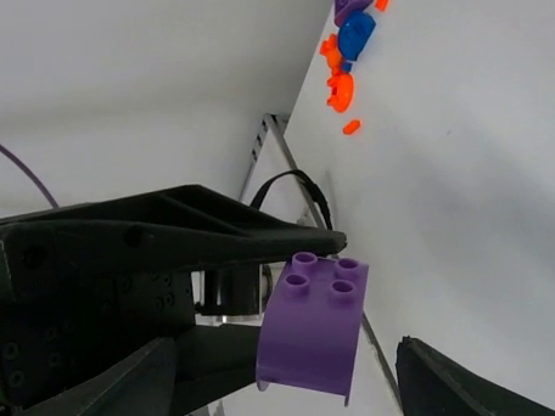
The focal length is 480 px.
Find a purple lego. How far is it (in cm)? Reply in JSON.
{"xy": [308, 337], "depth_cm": 15.4}
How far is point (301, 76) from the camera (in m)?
0.773
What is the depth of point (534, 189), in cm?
34.1
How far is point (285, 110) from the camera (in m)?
0.813
